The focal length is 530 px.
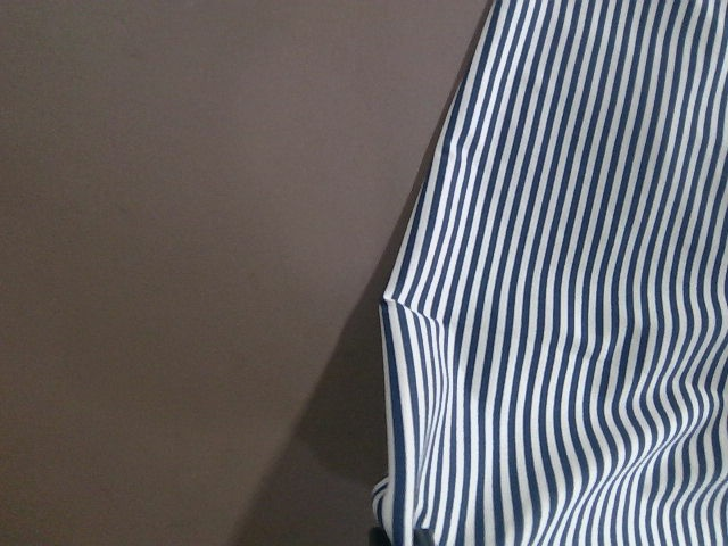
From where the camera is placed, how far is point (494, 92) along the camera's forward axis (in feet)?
0.765

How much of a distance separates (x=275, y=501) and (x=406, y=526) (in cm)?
8.0

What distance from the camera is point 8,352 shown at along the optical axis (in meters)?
0.209

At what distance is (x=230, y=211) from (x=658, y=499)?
0.216 m

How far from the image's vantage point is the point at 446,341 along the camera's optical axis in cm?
22.0

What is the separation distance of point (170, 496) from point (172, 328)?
0.066 m

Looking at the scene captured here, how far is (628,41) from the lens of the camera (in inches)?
9.40

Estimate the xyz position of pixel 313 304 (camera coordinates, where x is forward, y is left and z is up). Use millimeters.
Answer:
(220, 21, -12)

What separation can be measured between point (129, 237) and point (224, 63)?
0.276 feet

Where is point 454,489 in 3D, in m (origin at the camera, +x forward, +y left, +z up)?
(0.207, -0.035, -0.084)

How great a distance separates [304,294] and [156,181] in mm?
77

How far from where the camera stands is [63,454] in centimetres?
20.8

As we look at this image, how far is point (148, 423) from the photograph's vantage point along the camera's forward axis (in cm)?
21.1

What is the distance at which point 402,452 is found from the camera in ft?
0.538

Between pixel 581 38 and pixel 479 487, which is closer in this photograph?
pixel 479 487

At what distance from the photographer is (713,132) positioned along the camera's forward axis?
0.237 meters

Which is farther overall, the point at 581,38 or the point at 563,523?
the point at 581,38

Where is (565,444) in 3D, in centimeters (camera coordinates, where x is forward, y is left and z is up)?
(21.6, -8.2, -6.9)

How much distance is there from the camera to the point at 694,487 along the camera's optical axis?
0.222 meters

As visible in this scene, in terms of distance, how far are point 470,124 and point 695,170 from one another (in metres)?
0.103
